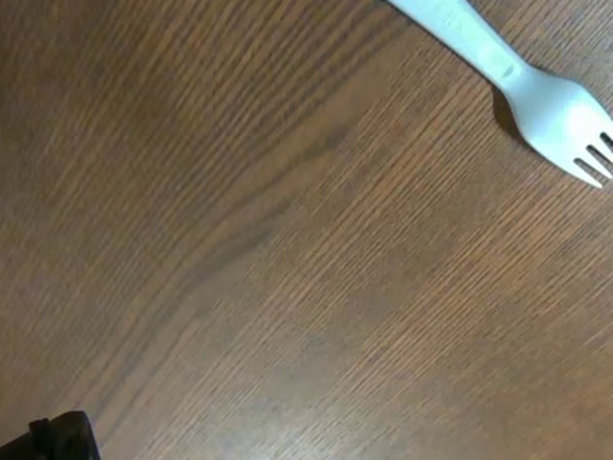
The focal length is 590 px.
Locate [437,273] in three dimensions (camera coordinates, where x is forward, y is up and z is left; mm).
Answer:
(238, -18, -54)

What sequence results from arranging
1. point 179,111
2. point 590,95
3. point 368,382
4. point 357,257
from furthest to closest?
point 368,382, point 357,257, point 179,111, point 590,95

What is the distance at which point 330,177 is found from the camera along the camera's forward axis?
0.220 meters

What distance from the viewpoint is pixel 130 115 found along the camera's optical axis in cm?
21.4

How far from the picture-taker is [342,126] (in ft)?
0.690

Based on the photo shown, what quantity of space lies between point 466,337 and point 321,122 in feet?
0.379

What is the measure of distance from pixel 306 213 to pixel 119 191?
69 millimetres

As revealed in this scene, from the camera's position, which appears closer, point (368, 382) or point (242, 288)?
point (242, 288)

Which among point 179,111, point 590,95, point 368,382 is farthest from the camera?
point 368,382

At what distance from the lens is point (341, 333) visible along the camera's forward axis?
0.839 feet

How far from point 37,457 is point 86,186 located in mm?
154

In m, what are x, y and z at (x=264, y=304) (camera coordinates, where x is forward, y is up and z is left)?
(0.250, -0.031, 0.016)

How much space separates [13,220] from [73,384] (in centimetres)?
8.3

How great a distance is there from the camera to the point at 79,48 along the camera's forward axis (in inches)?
8.01

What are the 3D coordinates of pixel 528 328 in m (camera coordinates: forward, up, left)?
(0.249, -0.043, -0.098)

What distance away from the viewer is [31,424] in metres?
0.289

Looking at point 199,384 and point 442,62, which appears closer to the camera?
point 442,62

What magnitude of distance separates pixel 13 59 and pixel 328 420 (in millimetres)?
196

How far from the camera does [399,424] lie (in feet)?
0.921

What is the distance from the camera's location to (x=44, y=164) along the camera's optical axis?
225mm

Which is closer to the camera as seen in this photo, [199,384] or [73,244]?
[73,244]

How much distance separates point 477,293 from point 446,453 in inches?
3.85

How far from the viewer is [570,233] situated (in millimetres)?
226
